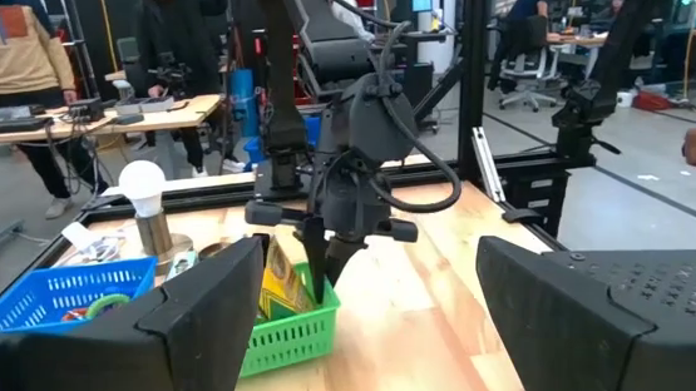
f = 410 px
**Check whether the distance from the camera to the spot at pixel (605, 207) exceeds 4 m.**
Nope

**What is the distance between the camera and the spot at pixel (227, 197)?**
0.77 m

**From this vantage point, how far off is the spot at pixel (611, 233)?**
2.16 m

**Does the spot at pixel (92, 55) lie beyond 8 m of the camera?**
Nope

